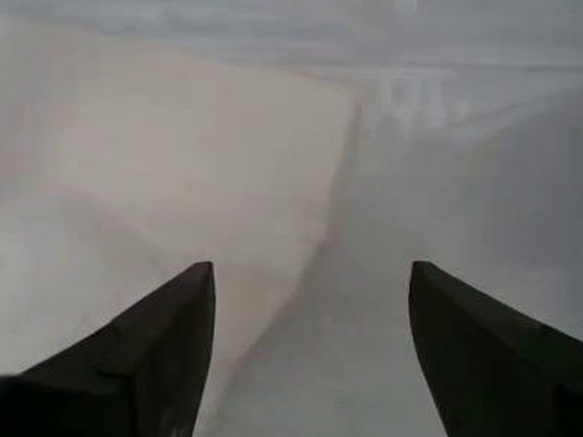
Find the real distance, not the image one, between the cloth at (75, 190) and point (72, 176). Answer: 0.4 centimeters
Find the real distance, not the image one, between point (480, 149) and point (464, 41). Answer: 3.4 centimeters
Find the real distance, not the image one, between point (308, 383) and point (94, 165). Answer: 9.8 centimeters
Find the real distance, not the image one, between point (389, 418) and point (201, 121). Answer: 11.2 centimeters
What's the z-distance of point (389, 418) from the camera? Answer: 15.4 centimeters
What depth would a depth sensor at the camera report for the cloth at (75, 190)? Answer: 14.8 centimeters
